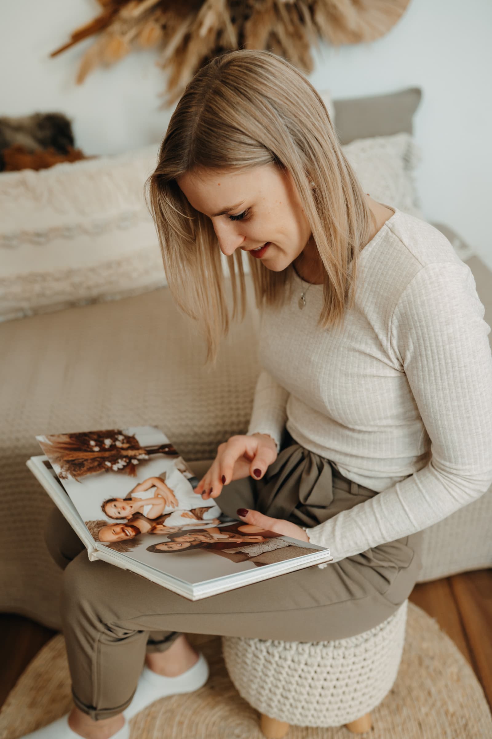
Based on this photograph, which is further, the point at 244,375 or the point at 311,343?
the point at 244,375

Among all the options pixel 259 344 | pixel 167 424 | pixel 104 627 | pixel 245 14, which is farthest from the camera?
pixel 245 14

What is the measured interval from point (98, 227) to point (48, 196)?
0.44 ft

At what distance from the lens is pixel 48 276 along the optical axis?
4.62 feet

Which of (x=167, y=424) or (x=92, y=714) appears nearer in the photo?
(x=92, y=714)

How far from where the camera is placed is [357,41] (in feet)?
5.14

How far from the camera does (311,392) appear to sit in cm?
79

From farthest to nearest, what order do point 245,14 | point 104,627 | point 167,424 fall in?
point 245,14 → point 167,424 → point 104,627

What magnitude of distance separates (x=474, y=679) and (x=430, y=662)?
0.08 m

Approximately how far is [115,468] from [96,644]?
0.75 ft

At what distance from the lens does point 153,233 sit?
1.47 m

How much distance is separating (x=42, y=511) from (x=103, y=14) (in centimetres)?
128

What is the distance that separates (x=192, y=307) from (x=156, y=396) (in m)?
0.31

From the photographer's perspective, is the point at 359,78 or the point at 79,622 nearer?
the point at 79,622

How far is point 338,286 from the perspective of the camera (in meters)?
0.69

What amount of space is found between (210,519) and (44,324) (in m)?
0.83

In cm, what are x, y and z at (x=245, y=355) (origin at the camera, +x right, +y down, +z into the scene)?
(0, -3, 120)

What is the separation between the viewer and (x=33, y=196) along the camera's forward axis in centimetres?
137

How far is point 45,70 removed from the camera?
1611 mm

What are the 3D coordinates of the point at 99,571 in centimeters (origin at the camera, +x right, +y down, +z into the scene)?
(-19, 27, 76)

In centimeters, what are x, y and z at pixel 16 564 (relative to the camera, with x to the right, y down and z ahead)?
(-47, 40, 117)

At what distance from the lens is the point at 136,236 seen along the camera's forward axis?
1.45 m

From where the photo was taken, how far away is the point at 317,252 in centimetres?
79
